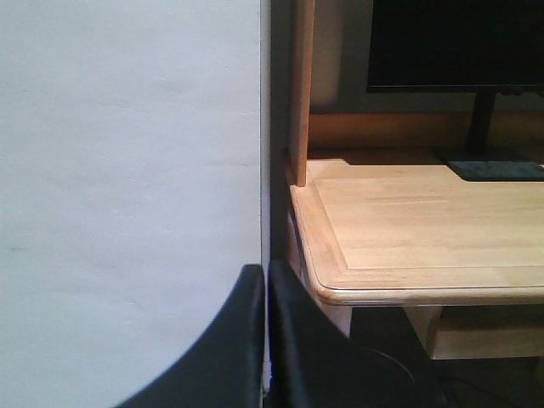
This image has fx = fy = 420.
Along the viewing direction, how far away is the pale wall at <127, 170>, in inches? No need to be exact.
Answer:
28 inches
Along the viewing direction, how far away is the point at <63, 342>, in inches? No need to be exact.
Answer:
34 inches
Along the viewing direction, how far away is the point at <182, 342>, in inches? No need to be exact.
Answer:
34 inches
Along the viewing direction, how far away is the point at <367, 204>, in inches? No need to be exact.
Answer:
26 inches
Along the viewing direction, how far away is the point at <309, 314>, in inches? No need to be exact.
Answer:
3 inches
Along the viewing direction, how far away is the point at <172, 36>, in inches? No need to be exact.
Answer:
25 inches
